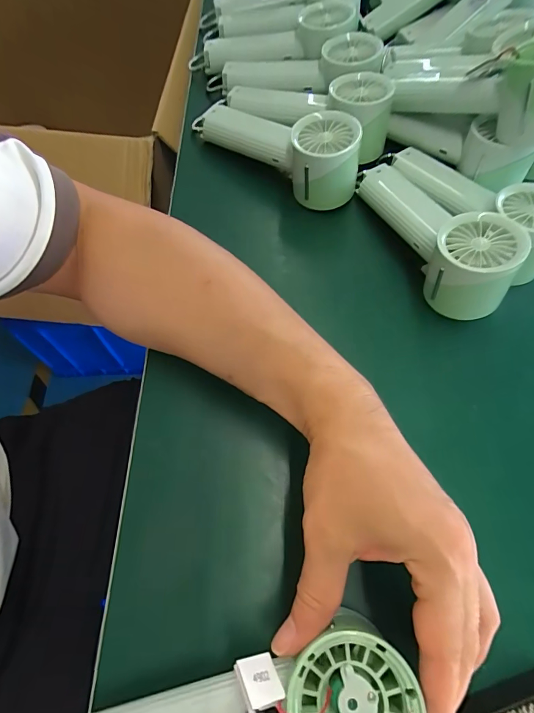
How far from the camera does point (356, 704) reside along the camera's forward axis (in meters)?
0.180

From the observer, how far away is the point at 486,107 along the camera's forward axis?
337 millimetres

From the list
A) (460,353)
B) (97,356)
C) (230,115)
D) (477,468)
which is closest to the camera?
(477,468)

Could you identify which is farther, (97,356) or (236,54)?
(97,356)

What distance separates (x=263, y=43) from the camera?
44.9cm

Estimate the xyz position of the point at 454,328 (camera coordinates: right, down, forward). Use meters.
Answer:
(0.169, -0.025, 0.340)

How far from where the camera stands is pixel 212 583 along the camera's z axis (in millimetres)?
246

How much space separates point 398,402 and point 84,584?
0.349 meters

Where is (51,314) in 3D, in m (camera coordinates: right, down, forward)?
(-0.257, -0.050, 0.447)

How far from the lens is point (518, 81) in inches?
11.62

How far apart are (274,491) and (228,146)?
0.347 m

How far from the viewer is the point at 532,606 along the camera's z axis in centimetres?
24.9

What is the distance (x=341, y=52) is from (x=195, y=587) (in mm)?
504

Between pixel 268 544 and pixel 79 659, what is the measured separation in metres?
0.243

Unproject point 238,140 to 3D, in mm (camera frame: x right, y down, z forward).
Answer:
(-29, -217, 378)

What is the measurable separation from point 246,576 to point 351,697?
0.086 m

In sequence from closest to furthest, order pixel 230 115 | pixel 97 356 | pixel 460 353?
1. pixel 460 353
2. pixel 230 115
3. pixel 97 356

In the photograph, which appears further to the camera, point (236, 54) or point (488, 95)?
point (236, 54)

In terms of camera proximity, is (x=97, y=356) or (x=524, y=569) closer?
(x=524, y=569)

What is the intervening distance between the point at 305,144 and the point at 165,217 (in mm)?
148

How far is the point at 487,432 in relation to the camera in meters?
0.312

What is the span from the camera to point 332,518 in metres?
0.187

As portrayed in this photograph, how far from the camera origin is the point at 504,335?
330 mm
